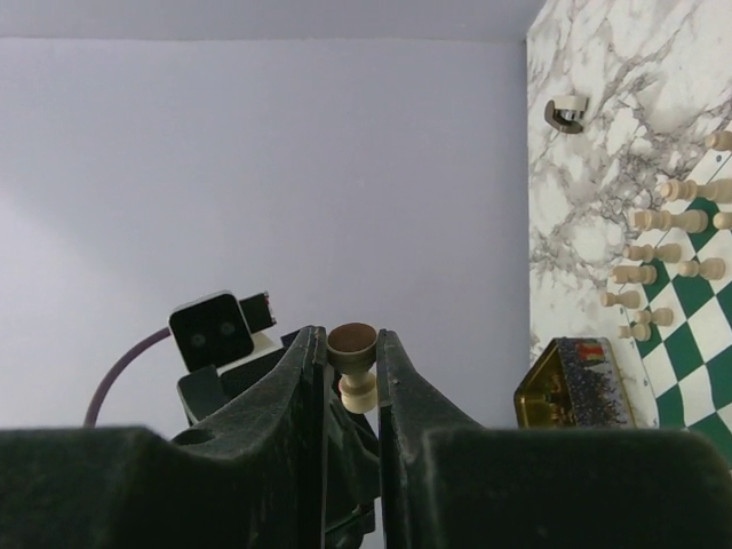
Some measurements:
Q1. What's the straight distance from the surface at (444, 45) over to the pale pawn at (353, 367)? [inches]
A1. Just about 32.1 in.

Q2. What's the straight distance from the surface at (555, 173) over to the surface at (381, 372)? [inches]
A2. Just about 24.6 in.

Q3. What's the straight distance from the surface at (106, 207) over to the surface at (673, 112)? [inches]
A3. Just about 30.9 in.

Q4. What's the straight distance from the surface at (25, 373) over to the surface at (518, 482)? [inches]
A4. Just about 37.3 in.

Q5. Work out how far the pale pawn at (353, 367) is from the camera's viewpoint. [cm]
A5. About 13.6 cm.

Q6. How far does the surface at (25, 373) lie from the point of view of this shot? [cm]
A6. Close to 78.8 cm.

